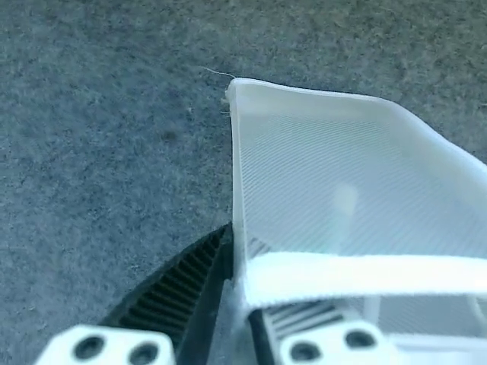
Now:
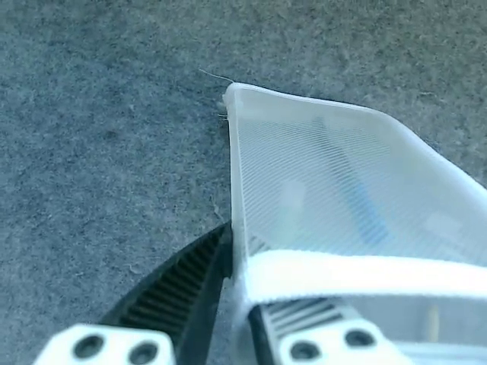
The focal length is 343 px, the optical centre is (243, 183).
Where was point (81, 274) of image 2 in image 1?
[136, 266]
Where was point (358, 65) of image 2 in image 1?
[414, 73]
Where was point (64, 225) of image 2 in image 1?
[122, 219]
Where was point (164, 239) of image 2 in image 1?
hidden
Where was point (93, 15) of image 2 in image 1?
[155, 22]
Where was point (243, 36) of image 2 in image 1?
[298, 43]
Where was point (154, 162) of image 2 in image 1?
[208, 163]
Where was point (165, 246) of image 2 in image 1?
hidden
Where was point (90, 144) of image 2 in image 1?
[149, 143]
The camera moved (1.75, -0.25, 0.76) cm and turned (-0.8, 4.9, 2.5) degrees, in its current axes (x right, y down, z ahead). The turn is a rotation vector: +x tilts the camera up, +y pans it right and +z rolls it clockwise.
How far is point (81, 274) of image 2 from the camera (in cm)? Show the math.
Same point in image 1: (136, 266)
Lens distortion: small
With the camera's turn undone = (136, 266) rotated by (0.8, -4.9, -2.5) degrees = (107, 269)
Shift in x = 107 − 81 = 26 px
Pixels from centre = 107 − 243 = -136 px
Depth = (focal length × move right − pixels from centre × move ahead) ÷ shift = (343 × 1.75 − (-136) × 0.76) ÷ 26 = (600.25 − (-103.36)) ÷ 26 = 703.61 ÷ 26 = 27.1 cm
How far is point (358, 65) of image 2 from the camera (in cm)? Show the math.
Same point in image 1: (414, 73)
Lens distortion: small
With the camera's turn undone = (414, 73) rotated by (0.8, -4.9, -2.5) degrees = (375, 65)
Shift in x = 375 − 358 = 17 px
Pixels from centre = 375 − 243 = 132 px
Depth = (focal length × move right − pixels from centre × move ahead) ÷ shift = (343 × 1.75 − 132 × 0.76) ÷ 17 = (600.25 − 100.32) ÷ 17 = 499.93 ÷ 17 = 29.4 cm
